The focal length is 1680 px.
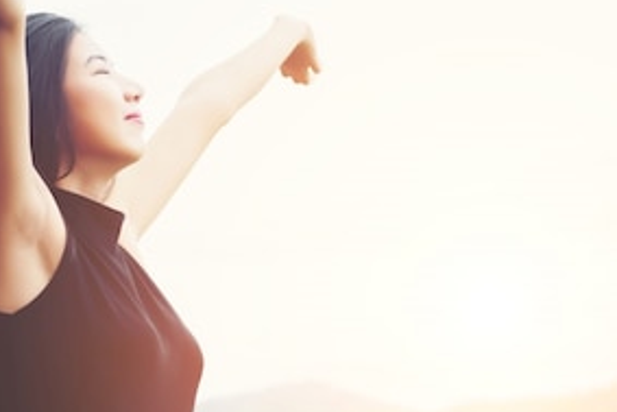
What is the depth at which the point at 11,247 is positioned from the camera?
52.1 inches

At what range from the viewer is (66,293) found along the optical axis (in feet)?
4.51

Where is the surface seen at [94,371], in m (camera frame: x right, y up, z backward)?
(-0.18, -0.14, -1.39)

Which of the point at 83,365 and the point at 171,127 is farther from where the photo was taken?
the point at 171,127

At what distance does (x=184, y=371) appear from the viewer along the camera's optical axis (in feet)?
4.76

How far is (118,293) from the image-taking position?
4.65 feet

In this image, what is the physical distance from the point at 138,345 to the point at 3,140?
0.24 metres

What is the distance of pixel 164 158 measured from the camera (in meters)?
1.83

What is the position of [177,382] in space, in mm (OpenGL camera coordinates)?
(-112, -150, -1442)

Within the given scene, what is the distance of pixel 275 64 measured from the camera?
197cm

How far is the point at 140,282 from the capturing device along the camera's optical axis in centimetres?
147

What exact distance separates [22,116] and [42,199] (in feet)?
0.30

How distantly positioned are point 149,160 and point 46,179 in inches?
13.9

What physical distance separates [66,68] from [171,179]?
371 millimetres

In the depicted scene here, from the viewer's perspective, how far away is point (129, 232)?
163 cm

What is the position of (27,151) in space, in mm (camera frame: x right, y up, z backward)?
(-213, 41, -1273)

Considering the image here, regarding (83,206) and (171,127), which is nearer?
(83,206)

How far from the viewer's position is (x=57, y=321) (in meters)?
1.37

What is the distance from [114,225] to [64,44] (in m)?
0.16

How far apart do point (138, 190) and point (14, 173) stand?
499 mm

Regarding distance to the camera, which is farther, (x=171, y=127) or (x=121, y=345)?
(x=171, y=127)
